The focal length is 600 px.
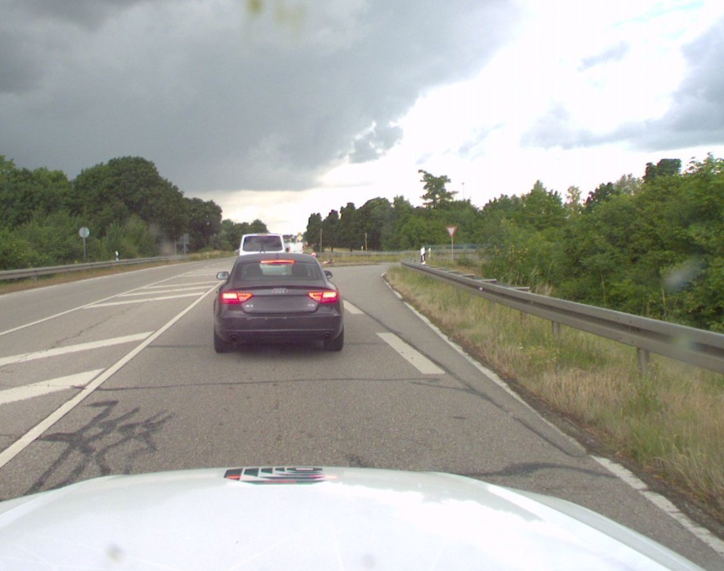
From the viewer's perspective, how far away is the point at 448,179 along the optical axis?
7314cm

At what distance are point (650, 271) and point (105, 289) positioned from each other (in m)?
19.6

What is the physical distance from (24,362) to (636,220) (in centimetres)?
2369

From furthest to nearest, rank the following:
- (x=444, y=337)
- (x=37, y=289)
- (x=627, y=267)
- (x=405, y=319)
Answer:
(x=627, y=267), (x=37, y=289), (x=405, y=319), (x=444, y=337)

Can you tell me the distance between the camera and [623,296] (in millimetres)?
25252

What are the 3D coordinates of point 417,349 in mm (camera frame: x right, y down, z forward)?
(695, 877, 8874)

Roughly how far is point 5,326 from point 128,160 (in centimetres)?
6069

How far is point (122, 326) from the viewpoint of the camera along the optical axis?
35.7ft

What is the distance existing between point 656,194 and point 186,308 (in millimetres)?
19454

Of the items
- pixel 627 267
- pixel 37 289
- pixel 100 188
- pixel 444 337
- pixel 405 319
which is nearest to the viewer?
pixel 444 337

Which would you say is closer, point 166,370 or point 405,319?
point 166,370

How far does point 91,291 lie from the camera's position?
64.7 ft

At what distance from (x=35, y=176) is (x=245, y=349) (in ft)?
191

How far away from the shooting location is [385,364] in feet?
25.6

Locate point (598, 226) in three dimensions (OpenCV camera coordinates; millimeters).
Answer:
(10202, -2717, 28995)

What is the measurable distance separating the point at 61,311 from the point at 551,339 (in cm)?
1074

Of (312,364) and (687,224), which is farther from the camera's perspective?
(687,224)

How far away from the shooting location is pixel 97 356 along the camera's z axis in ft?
26.0

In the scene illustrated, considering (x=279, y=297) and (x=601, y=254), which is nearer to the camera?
(x=279, y=297)

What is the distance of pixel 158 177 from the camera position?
67846mm

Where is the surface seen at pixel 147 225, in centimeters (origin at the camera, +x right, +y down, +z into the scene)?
(-2390, -645, 6303)

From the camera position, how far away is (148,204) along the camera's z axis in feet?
222

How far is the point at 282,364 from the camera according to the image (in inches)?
301
